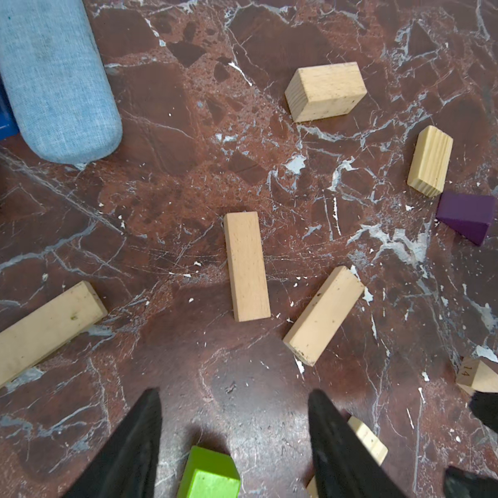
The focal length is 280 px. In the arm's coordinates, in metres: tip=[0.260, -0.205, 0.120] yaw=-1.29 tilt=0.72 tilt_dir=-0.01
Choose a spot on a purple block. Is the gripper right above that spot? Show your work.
Purple block: pixel (466, 216)
Where the gripper would land: (197, 359)
Gap right in the picture ≈ 0.246 m
Gap up in the picture ≈ 0.111 m
Picture right, in the arm's axes = (cos(yaw), sin(yaw)) = (cos(-1.29), sin(-1.29)) = (0.277, -0.961)
Picture up, in the arm's axes = (-sin(yaw), cos(yaw)) = (0.961, 0.277)
Move = gap right * picture right + gap up * picture up = 0.246 * (0.277, -0.961) + 0.111 * (0.961, 0.277) = (0.175, -0.206) m
Target = tip + move = (0.260, -0.205) + (0.175, -0.206) = (0.435, -0.411) m
Distance to move = sqrt(0.175^2 + (-0.206)^2) = 0.270 m
Lined up (within 0.02 m)? 0.270 >= 0.02, so no
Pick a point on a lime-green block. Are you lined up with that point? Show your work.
Lime-green block: pixel (209, 474)
Where the gripper would land: (197, 359)
Gap right in the picture ≈ 0.005 m
Gap up in the picture ≈ -0.057 m
Picture right, in the arm's axes = (cos(yaw), sin(yaw)) = (cos(-1.29), sin(-1.29)) = (0.277, -0.961)
Picture up, in the arm's axes = (-sin(yaw), cos(yaw)) = (0.961, 0.277)
Move = gap right * picture right + gap up * picture up = 0.005 * (0.277, -0.961) + (-0.057) * (0.961, 0.277) = (-0.053, -0.021) m
Target = tip + move = (0.260, -0.205) + (-0.053, -0.021) = (0.207, -0.226) m
Distance to move = sqrt((-0.053)^2 + (-0.021)^2) = 0.057 m
Lined up (within 0.02 m)? 0.057 >= 0.02, so no
